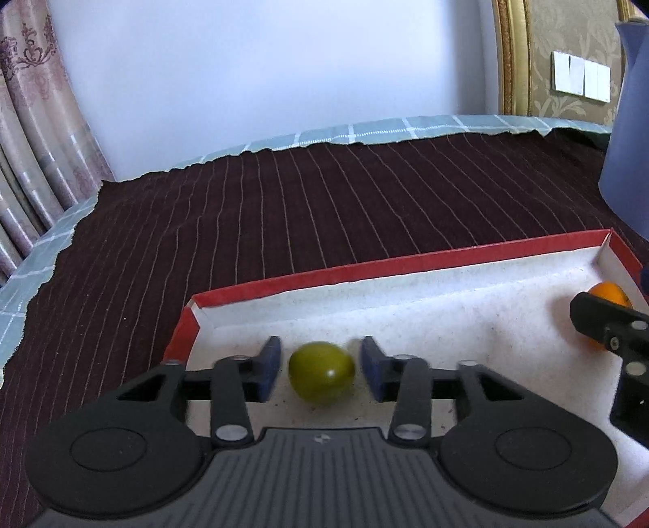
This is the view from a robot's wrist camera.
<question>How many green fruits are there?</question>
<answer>Just one</answer>
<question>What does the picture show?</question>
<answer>A black gripper is positioned around a small green fruit in a white tray with a red rim, set on a dark striped cloth with a curtain and pale wall behind.</answer>
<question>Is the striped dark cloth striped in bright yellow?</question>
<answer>No, the stripes on the dark cloth are thin and pale, not bright yellow.</answer>
<question>Estimate the camera's range to the small green fruit at pixel (322, 377). In centimetres, please. Answer in a sentence.</question>
<answer>It's roughly 13.7cm from the lens.</answer>
<question>Looking at this photo, what's the depth of the spot at (139, 306), in centimetres? Tell me briefly.</question>
<answer>Close to 24.2cm.</answer>
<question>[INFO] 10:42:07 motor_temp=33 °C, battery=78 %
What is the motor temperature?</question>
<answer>33 °C</answer>
<question>How far off is the red-rimmed white tray at pixel (365, 270) from whoever took this picture, in centimetres? Answer in a sentence.</question>
<answer>It's roughly 17.7cm from the lens.</answer>
